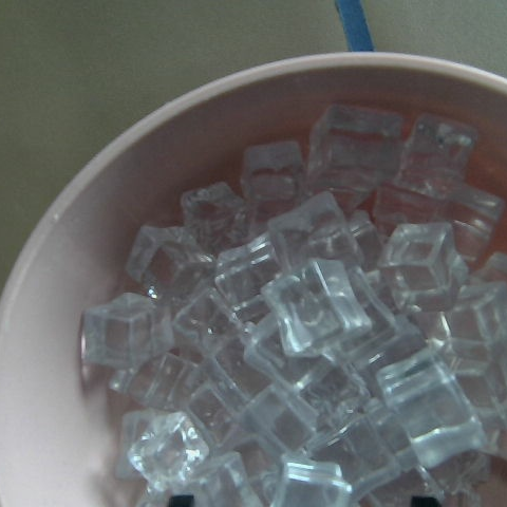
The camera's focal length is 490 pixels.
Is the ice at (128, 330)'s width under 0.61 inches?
no
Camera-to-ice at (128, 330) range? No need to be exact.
7 inches
